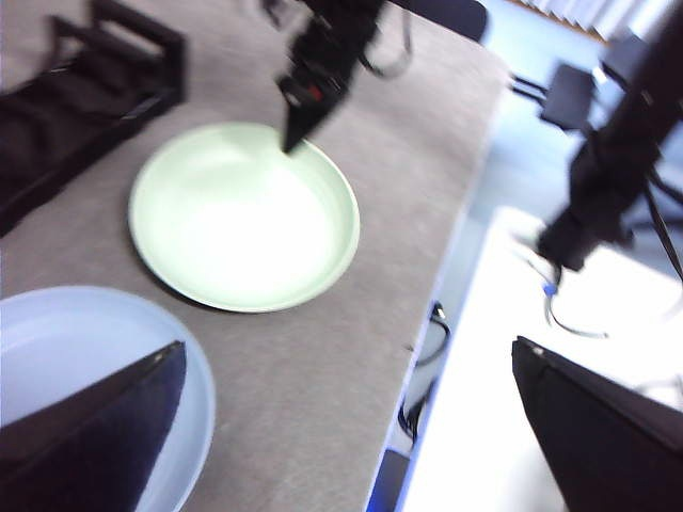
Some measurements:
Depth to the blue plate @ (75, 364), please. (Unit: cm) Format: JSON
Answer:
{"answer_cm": 35.2}
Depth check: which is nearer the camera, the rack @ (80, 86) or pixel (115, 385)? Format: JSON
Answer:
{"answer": "pixel (115, 385)"}
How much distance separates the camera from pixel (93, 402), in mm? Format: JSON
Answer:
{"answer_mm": 95}
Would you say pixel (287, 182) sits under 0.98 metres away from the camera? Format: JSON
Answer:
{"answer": true}
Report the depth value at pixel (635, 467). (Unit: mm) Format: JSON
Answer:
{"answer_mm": 86}
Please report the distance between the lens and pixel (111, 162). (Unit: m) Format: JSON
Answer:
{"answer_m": 0.476}
